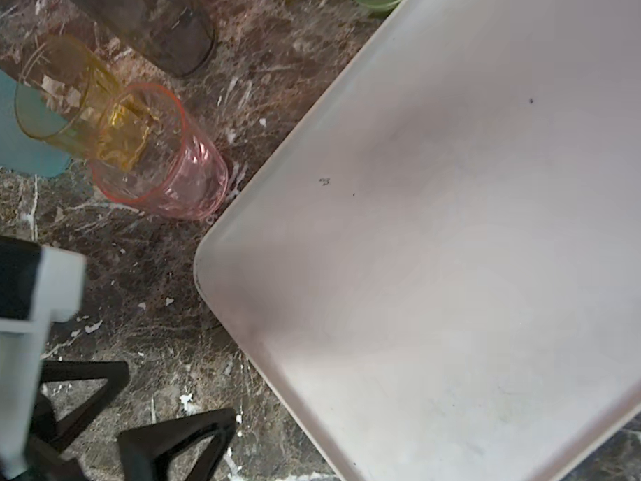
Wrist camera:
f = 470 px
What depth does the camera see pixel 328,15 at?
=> 0.407 metres
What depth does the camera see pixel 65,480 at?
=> 0.163 metres
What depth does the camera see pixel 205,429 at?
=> 0.220 metres
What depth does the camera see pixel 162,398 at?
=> 0.373 metres
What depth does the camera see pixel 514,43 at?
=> 0.361 metres
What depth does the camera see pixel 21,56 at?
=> 0.506 metres
